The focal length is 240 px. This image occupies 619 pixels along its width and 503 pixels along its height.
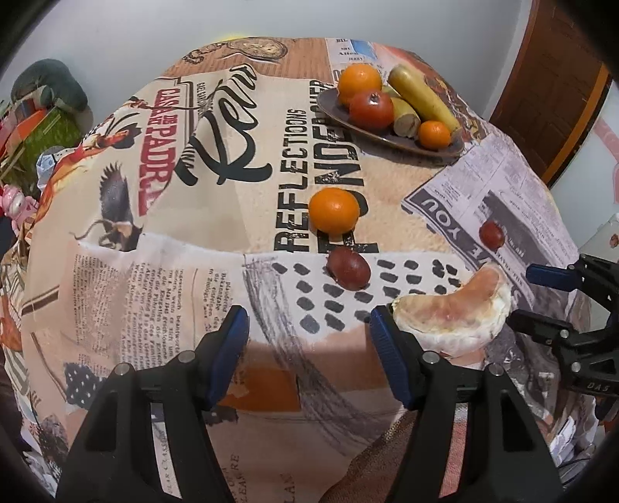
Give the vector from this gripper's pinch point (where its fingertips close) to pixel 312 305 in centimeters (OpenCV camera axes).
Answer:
(0.1, -0.3, 0.3)

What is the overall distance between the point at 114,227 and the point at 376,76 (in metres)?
0.319

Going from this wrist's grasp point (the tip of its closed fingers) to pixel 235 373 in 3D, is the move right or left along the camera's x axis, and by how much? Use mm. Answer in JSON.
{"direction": "left", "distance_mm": 37}

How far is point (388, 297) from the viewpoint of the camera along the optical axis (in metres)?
0.138

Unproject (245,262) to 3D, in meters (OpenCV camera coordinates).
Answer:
(-0.041, 0.009, 0.148)

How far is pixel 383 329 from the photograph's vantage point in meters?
0.095

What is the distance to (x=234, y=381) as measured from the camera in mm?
100

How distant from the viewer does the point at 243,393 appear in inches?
3.82

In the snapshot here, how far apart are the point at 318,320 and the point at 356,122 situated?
8.08 inches

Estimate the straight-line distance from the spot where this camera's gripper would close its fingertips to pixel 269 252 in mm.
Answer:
47

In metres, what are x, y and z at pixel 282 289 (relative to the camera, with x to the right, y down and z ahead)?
(-0.016, 0.024, 0.138)

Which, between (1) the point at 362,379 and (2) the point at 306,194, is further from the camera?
(2) the point at 306,194

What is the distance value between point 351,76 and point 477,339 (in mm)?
282

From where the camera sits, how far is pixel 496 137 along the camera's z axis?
0.290 metres

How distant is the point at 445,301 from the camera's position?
0.413ft

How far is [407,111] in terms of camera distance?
21.3cm

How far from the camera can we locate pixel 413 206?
18.4 centimetres

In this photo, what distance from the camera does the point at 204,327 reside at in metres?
0.115

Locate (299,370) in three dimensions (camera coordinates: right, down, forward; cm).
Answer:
(-0.5, 6.1, 10.9)

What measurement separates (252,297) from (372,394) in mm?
86

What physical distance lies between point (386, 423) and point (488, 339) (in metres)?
0.073

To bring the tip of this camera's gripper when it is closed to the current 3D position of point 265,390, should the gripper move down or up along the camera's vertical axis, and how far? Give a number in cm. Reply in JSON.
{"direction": "down", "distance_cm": 3.3}

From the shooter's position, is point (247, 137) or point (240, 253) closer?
point (240, 253)

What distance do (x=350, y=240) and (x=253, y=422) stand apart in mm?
128

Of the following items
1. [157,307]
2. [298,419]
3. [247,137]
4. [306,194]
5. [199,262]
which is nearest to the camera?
[298,419]

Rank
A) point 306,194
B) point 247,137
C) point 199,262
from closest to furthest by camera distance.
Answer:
point 199,262 < point 306,194 < point 247,137

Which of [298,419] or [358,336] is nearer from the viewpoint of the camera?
[298,419]
